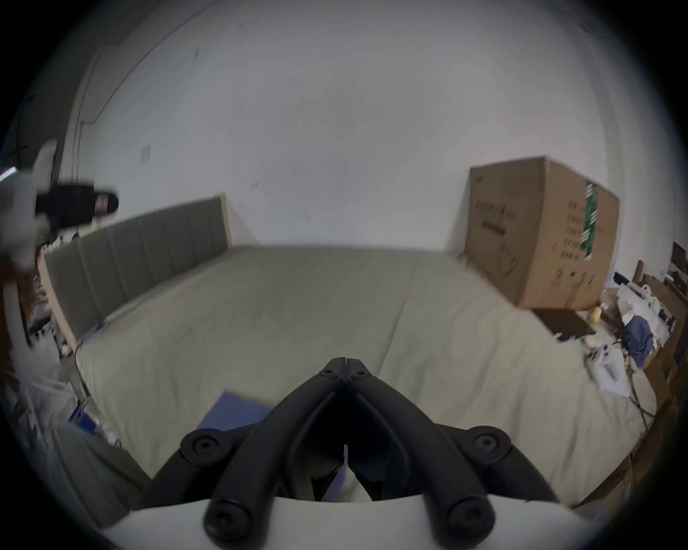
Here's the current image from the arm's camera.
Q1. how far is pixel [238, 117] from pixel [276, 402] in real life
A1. About 1504 millimetres.

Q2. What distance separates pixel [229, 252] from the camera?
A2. About 1159 millimetres.

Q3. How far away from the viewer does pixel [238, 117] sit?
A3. About 942 millimetres.

